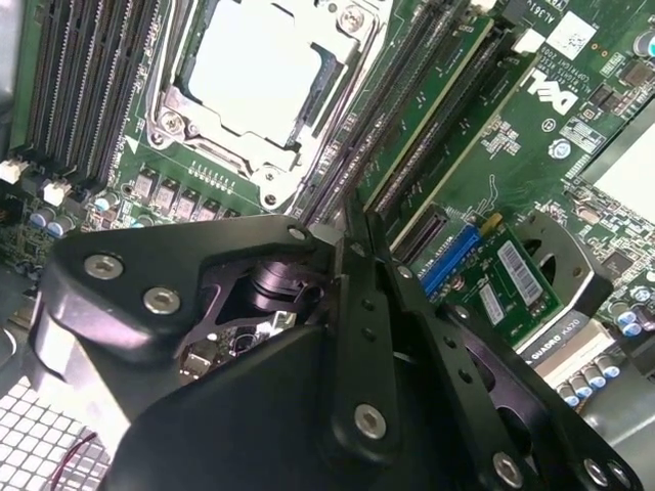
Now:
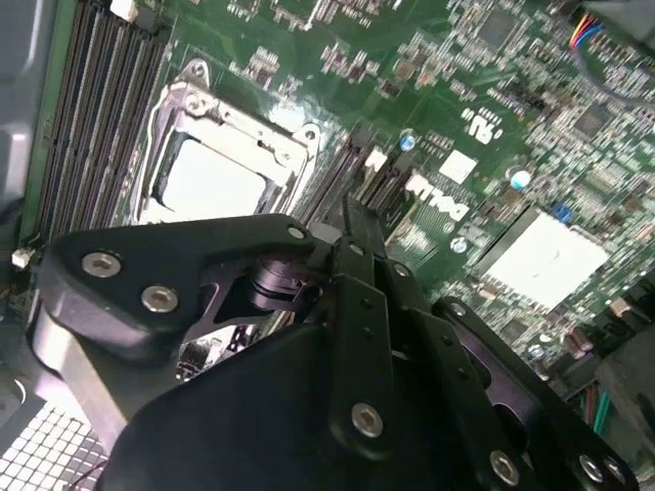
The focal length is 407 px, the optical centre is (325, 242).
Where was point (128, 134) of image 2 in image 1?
[144, 1]
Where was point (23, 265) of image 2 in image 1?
[12, 180]
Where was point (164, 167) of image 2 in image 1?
[190, 45]
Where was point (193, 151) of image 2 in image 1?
[231, 16]
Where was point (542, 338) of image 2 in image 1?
[650, 276]
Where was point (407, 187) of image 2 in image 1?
[517, 48]
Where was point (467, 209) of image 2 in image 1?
[575, 98]
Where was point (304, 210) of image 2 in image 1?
[367, 101]
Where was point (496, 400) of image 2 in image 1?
on the gripper
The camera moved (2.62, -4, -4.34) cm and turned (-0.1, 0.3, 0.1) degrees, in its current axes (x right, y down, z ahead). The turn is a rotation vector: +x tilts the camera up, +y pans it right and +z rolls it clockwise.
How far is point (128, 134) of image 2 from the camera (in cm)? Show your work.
Same point in image 1: (144, 1)
Lens distortion: small
With the camera's turn undone = (144, 1) rotated by (0.1, -0.3, -0.1) degrees = (141, 0)
Shift in y = 0 - 134 = -134 px
Pixels from centre = 0 - 242 = -242 px
Depth = (focal length · move down - pixels from centre · move ahead) / shift = (407 · (-4) - (-242) · (-4.34)) / (-134) = (-1628 - 1050.28) / (-134) = -2678.28 / (-134) = 20.0 cm
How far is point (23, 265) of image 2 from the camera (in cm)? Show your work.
Same point in image 1: (12, 180)
Lens distortion: small
With the camera's turn undone = (12, 180) rotated by (0.1, -0.3, -0.1) degrees = (8, 180)
Shift in y = 180 - 265 = -85 px
Pixels from centre = 180 - 242 = -62 px
Depth = (focal length · move down - pixels from centre · move ahead) / shift = (407 · (-4) - (-62) · (-4.34)) / (-85) = (-1628 - 269.08) / (-85) = -1897.08 / (-85) = 22.3 cm
